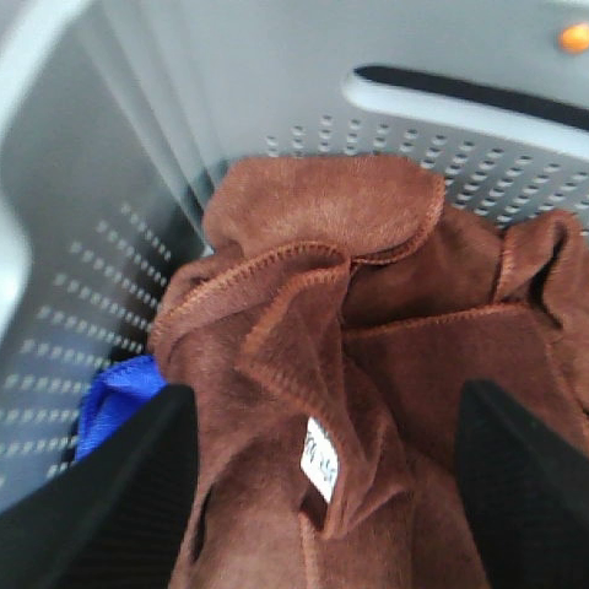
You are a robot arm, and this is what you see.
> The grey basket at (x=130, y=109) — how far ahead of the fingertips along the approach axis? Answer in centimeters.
8.4
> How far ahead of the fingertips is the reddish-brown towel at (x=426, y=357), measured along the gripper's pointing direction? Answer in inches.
4.4
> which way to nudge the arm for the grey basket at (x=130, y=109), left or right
left
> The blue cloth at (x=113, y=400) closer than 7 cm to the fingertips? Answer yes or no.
no
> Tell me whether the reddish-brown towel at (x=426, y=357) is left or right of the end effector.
right
